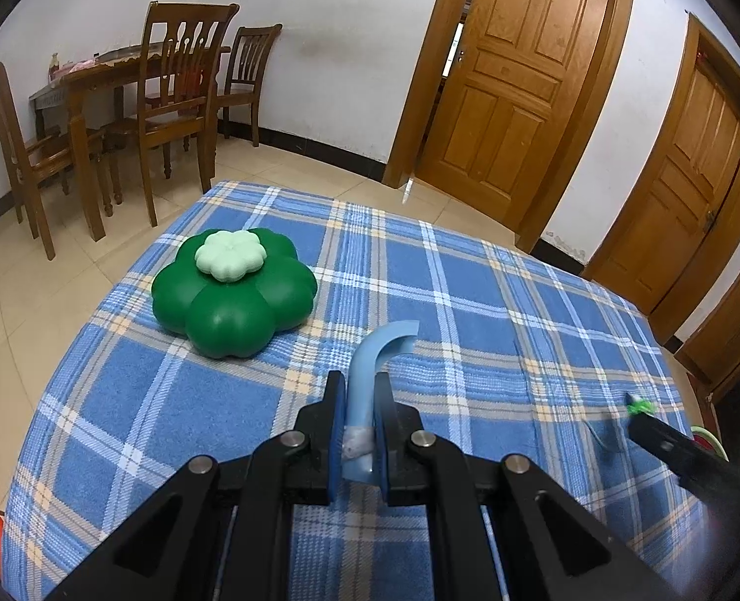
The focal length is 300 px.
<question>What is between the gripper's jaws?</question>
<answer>A curved pale-blue strip</answer>
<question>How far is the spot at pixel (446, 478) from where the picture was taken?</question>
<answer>I'd estimate 59 mm.</answer>
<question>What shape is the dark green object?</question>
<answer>It is round and lobed, like a flower or a pumpkin.</answer>
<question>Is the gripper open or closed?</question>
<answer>Mostly closed, with a narrow gap</answer>
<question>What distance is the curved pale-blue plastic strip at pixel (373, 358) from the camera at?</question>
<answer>Roughly 119 mm from the viewpoint.</answer>
